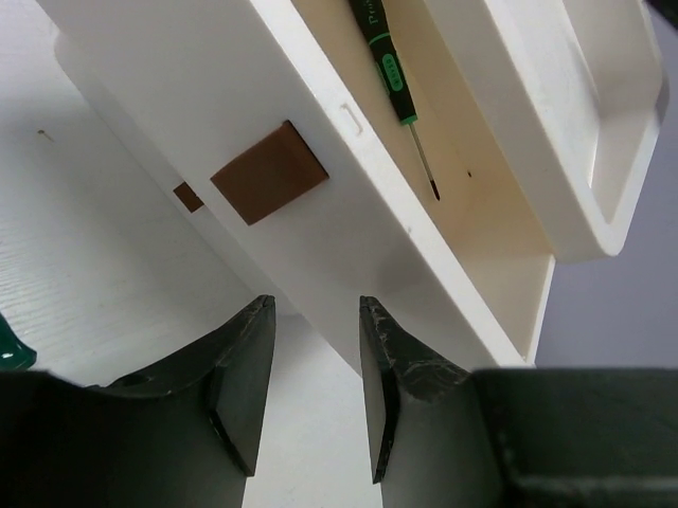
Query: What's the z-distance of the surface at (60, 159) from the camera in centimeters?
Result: around 26.6 cm
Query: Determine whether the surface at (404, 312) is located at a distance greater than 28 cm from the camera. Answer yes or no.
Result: no
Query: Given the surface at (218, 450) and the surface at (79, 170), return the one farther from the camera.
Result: the surface at (79, 170)
